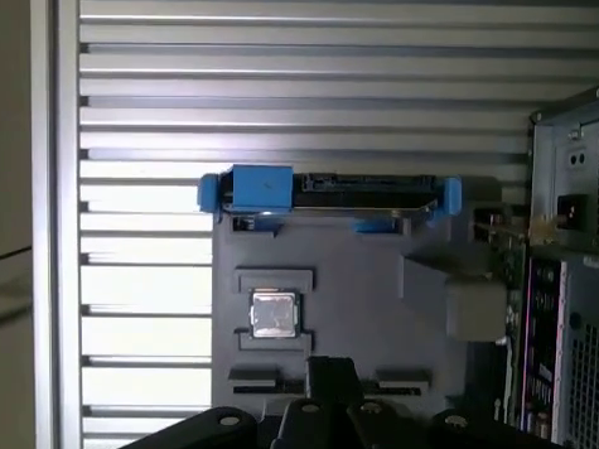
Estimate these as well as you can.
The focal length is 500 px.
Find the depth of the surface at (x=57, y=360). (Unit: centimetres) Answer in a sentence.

The surface at (x=57, y=360) lies at roughly 37.9 centimetres from the camera.

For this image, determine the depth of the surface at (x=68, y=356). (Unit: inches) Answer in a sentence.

The surface at (x=68, y=356) is at a depth of 14.8 inches.

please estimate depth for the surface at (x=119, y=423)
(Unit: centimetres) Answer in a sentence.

The depth of the surface at (x=119, y=423) is 37.8 centimetres.

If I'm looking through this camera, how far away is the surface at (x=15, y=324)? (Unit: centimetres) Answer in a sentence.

The z-distance from the camera to the surface at (x=15, y=324) is 117.2 centimetres.

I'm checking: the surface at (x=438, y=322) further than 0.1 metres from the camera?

yes

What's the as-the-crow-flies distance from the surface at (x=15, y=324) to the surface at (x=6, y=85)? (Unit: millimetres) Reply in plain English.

Straight-line distance, the surface at (x=15, y=324) to the surface at (x=6, y=85): 570 millimetres.

